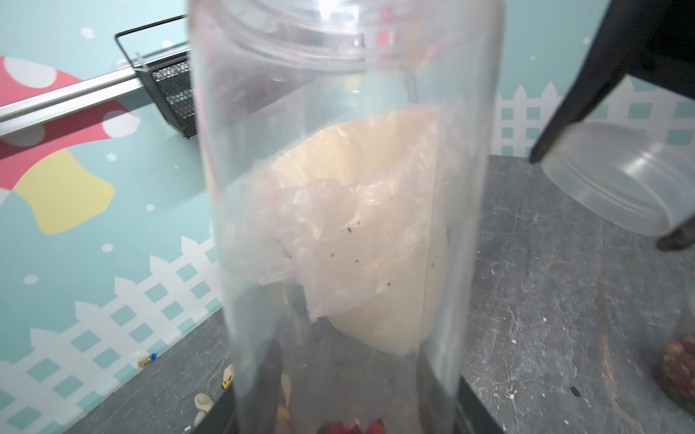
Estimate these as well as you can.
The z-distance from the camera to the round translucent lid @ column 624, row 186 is 10 centimeters.
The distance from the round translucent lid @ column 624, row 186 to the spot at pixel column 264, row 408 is 15 centimeters.
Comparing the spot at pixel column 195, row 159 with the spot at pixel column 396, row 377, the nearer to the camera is the spot at pixel column 396, row 377.
